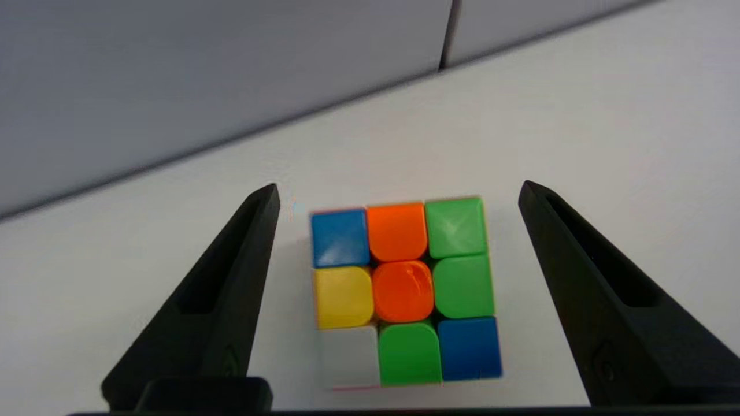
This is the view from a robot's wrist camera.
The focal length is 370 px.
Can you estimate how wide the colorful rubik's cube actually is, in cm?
5.5 cm
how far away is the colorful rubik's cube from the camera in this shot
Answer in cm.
11.6 cm
